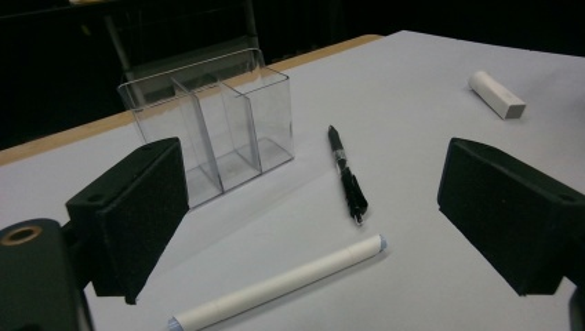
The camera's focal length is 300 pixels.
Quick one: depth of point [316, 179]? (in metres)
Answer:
0.281 metres
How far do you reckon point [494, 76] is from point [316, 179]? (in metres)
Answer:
0.339 metres
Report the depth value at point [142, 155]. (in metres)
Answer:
0.084 metres
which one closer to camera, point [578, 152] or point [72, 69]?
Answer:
point [578, 152]
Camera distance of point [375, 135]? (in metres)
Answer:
0.333 metres
